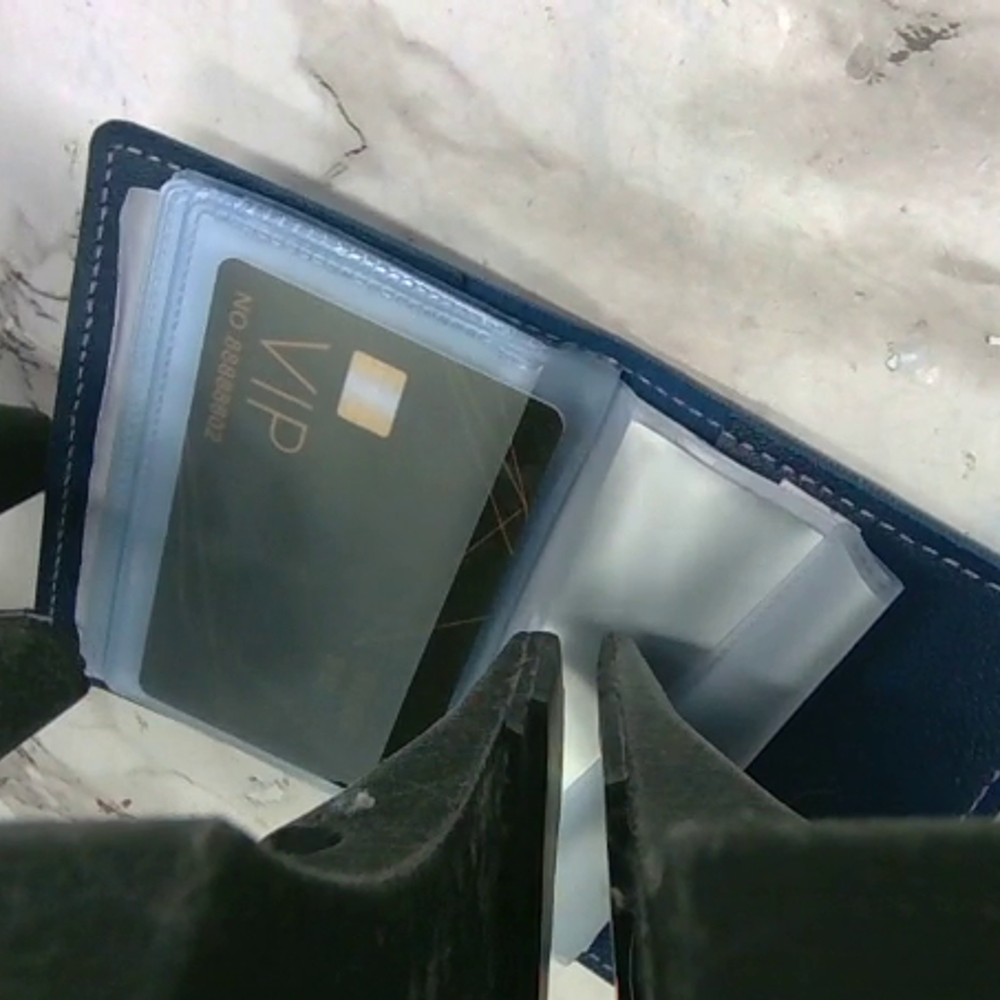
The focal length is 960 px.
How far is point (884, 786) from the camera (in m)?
0.134
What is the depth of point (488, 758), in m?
0.094
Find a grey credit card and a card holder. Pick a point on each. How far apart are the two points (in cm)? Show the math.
Grey credit card: at (363, 464), depth ~ 14.4 cm
Card holder: at (948, 700), depth ~ 12.6 cm
Offset across the image ~ 8.8 cm
Depth offset = 14.4 - 12.6 = 1.8 cm
Straight-line distance = sqrt(offset across the image**2 + depth offset**2) = sqrt(8.8**2 + 1.8**2) = 9.0 cm
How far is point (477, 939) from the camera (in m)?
0.073
